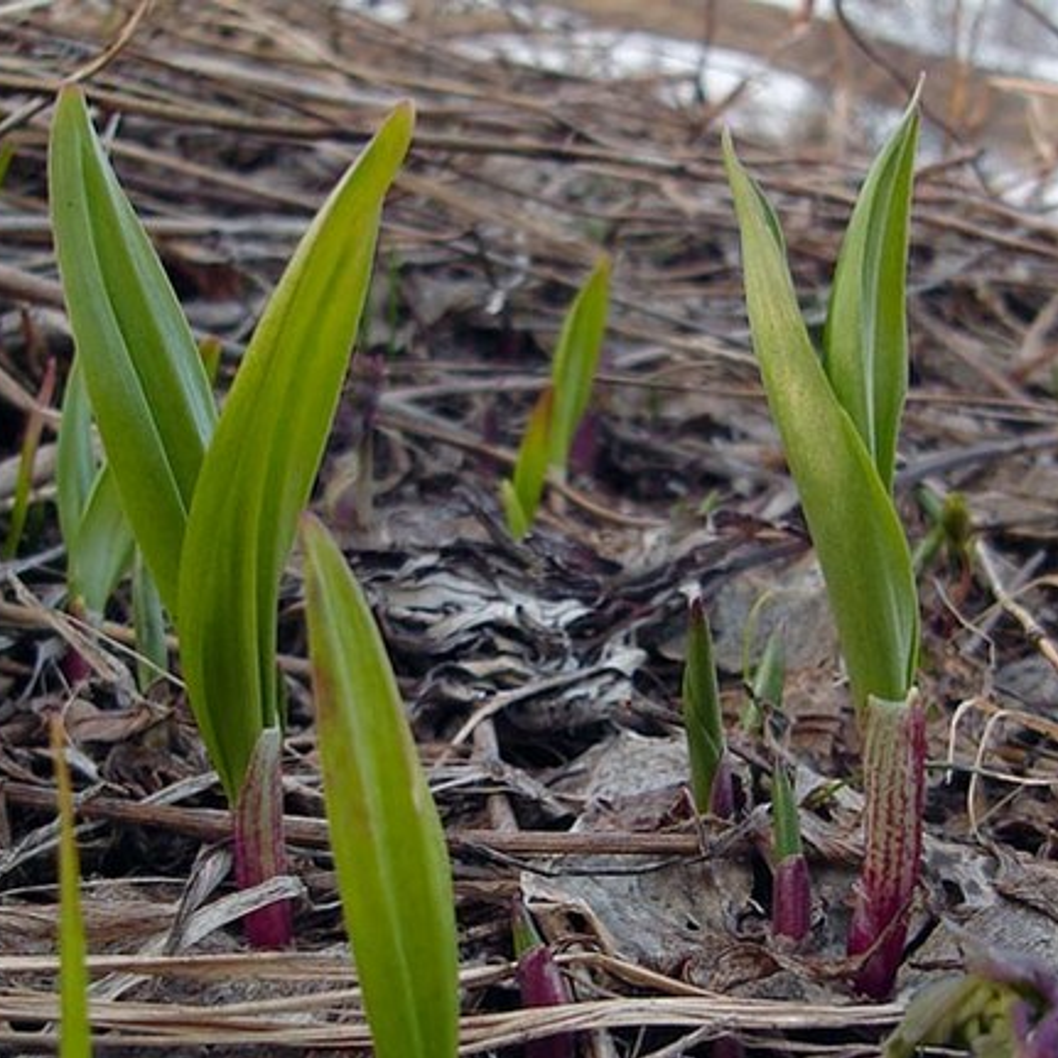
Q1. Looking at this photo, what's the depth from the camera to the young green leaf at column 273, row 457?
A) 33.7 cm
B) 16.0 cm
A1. A

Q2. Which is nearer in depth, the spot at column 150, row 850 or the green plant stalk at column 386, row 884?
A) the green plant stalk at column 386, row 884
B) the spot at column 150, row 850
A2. A

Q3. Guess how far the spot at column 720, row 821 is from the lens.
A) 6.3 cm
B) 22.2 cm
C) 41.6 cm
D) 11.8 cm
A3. C

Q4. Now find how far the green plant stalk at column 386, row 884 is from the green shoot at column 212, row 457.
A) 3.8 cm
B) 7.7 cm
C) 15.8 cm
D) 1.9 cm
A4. B

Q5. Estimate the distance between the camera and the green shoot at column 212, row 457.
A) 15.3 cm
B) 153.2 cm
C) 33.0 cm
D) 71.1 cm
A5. C

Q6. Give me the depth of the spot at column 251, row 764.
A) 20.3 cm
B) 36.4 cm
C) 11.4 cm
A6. B

